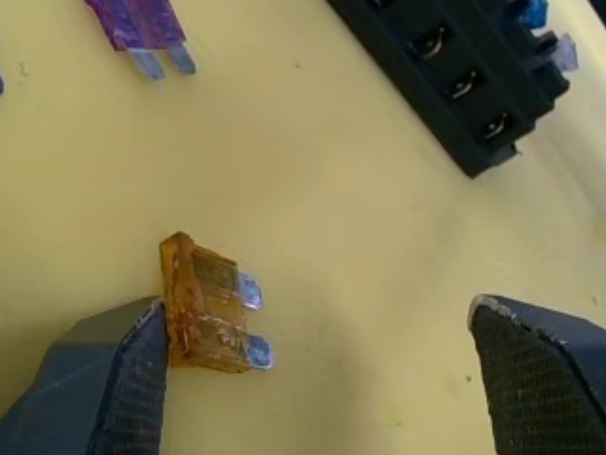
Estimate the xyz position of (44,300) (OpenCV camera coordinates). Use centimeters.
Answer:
(-3.3, 0.9, 9.1)

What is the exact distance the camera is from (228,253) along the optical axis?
120mm

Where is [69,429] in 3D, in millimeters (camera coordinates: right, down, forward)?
(-21, 18, 63)

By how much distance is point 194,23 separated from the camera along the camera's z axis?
14.9cm

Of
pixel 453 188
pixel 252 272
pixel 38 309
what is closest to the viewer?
pixel 38 309

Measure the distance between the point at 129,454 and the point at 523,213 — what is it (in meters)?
0.198

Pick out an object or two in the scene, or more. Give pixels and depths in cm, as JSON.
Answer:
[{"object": "small amber plastic fuse", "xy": [205, 309], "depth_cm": 10.3}]

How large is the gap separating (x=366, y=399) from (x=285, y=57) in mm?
83

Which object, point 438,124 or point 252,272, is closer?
point 252,272

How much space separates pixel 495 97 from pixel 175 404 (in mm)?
149

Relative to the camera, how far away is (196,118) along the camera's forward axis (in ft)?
0.438

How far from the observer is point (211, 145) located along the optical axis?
0.436 feet

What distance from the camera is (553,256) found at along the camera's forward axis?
0.807 ft

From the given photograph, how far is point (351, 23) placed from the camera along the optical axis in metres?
0.206

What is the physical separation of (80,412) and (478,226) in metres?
0.161

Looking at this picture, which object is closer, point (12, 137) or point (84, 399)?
point (84, 399)

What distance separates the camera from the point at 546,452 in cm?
7.7

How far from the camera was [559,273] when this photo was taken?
0.241 meters
